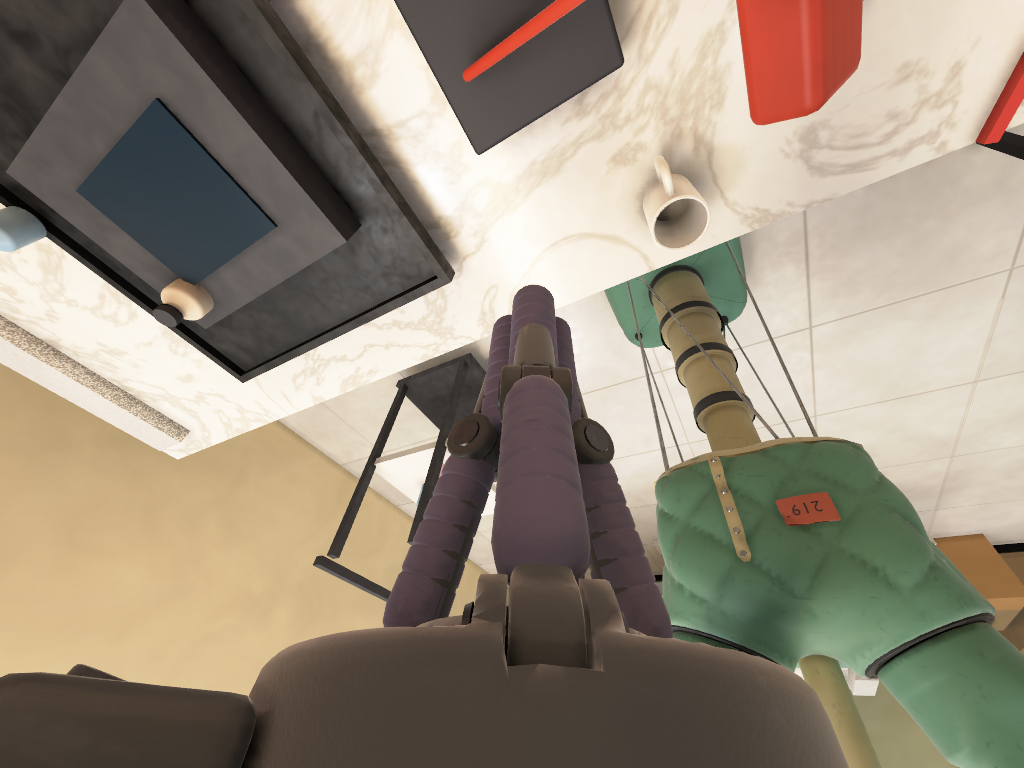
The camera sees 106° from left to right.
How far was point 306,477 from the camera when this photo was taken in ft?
8.131

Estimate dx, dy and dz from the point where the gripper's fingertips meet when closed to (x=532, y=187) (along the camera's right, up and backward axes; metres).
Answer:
(0.023, 0.265, -0.425)

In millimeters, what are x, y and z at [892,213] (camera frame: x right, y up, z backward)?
(1252, 561, -1279)

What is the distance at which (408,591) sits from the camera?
82mm

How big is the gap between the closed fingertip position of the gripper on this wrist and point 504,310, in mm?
587

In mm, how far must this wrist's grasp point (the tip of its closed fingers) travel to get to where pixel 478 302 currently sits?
587

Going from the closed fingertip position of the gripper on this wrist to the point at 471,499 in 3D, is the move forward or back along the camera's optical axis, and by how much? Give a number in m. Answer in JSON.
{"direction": "back", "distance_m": 0.035}

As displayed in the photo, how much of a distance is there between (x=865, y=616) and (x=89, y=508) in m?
2.462

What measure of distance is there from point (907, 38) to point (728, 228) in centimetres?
23.4

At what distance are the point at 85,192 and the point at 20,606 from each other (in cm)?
180.5

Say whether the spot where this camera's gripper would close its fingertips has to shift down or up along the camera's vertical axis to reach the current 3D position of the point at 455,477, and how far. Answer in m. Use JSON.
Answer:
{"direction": "down", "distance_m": 0.039}

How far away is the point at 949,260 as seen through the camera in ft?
4.480

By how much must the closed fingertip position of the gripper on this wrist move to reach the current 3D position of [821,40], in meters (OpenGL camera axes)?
(0.151, 0.159, -0.068)

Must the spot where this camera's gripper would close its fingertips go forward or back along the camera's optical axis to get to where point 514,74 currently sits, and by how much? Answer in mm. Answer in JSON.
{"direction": "forward", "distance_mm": 275}

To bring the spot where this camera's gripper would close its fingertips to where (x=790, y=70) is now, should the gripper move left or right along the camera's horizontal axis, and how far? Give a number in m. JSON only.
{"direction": "right", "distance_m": 0.144}

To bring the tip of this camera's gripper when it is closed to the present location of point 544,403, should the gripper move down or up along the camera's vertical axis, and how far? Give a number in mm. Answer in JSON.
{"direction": "down", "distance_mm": 19}

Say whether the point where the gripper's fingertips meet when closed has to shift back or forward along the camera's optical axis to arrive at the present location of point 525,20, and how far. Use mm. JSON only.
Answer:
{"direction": "forward", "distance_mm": 245}

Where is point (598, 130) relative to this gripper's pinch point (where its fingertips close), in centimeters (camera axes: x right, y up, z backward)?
(10.4, 31.0, -36.9)

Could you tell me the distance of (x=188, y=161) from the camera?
47.3cm

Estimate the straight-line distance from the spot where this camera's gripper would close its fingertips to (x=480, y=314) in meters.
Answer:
0.601
